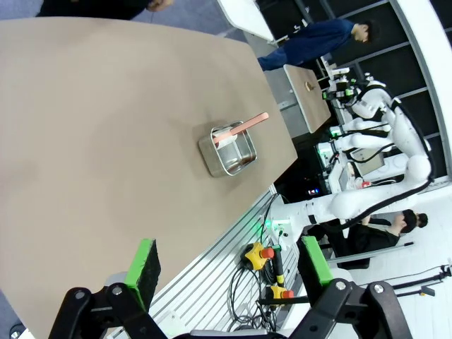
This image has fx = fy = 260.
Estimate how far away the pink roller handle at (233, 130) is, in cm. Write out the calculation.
Real size ≈ 14.9 cm
Edges: (213, 141), (268, 114)
Size in the image = √((268 − 213)² + (141 − 114)²) = 61 px
Depth = focal length × real size / size in the image = 260 × 14.9 / 61 = 63.5 cm
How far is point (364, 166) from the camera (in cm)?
283.6
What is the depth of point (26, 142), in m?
0.311
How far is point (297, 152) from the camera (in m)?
2.166
